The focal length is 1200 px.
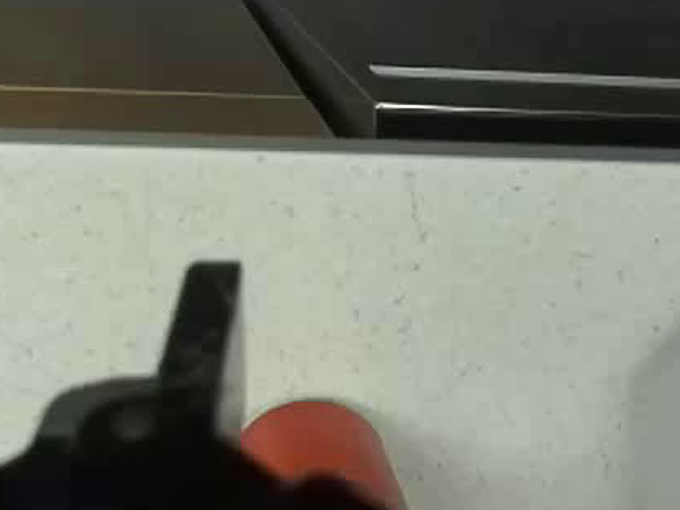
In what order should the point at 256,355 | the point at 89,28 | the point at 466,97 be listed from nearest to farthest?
the point at 256,355, the point at 466,97, the point at 89,28

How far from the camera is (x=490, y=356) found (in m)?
0.513

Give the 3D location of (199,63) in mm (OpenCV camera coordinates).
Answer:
(-88, -120, 740)

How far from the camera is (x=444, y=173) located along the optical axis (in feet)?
1.578

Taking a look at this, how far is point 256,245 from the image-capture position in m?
0.483

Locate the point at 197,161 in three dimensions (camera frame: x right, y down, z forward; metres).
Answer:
(-0.056, -0.037, 0.469)

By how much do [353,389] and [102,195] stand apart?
13.3 cm

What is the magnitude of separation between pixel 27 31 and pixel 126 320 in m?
0.424

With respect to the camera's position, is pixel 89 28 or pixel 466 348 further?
pixel 89 28

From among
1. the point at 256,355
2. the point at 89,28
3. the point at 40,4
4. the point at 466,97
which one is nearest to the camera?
the point at 256,355

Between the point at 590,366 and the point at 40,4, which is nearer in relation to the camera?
the point at 590,366

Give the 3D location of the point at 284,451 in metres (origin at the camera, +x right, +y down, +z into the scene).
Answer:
(-0.022, 0.075, 0.469)

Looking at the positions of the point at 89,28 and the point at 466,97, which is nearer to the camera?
the point at 466,97

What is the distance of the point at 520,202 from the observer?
1.606 feet

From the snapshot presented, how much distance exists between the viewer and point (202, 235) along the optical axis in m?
0.479

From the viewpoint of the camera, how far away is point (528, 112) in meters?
0.544

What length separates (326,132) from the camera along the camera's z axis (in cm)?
54.9

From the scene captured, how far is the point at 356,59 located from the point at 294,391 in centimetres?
21.7

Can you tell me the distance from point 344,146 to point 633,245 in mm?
128

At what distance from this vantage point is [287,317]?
1.629 feet

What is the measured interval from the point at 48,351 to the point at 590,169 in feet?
0.762

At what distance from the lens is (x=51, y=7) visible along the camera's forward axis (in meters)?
1.018
